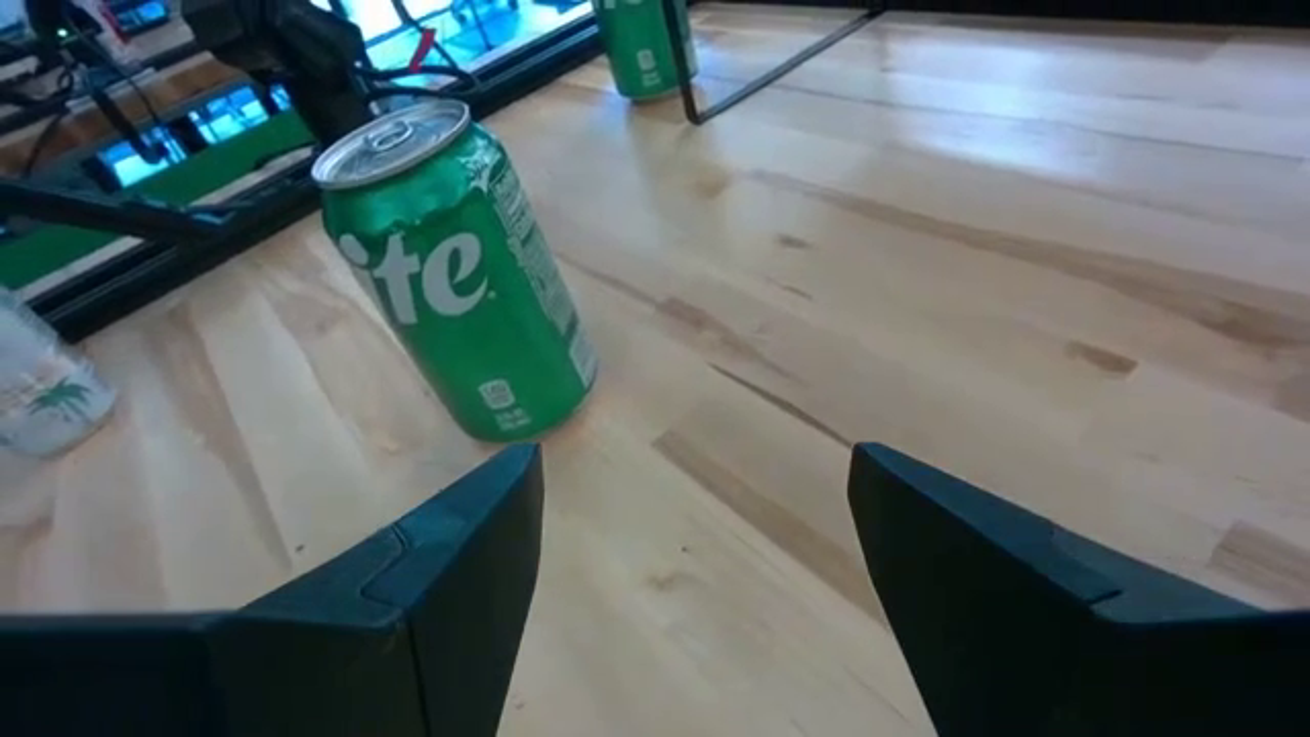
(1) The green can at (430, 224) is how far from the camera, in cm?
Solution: I'd say 20.3 cm.
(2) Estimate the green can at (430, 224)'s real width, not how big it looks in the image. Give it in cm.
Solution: Probably around 5.9 cm.
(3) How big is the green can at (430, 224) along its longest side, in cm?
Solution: That's around 12.5 cm.
